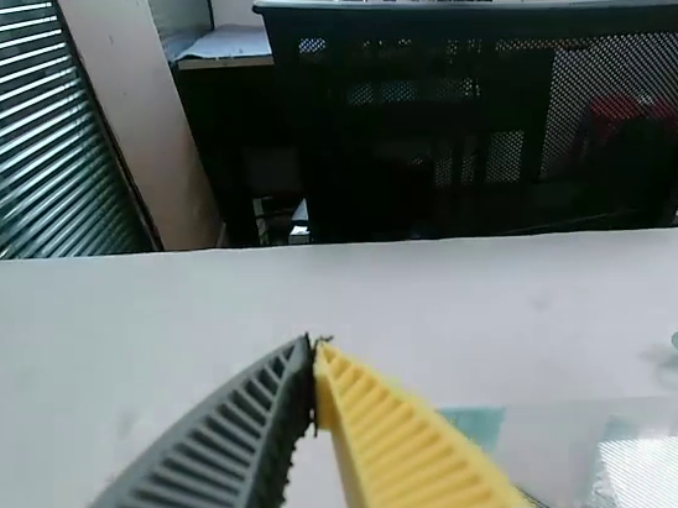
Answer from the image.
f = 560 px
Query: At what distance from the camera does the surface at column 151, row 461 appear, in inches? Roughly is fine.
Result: 4 in
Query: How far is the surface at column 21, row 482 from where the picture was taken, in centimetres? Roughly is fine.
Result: 31 cm
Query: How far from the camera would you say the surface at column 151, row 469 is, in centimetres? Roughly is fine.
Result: 9 cm
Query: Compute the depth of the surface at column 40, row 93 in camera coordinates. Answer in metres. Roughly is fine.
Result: 0.94 m
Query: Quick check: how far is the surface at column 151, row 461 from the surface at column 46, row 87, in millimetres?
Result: 1032 mm
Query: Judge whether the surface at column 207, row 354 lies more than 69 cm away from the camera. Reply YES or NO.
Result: NO
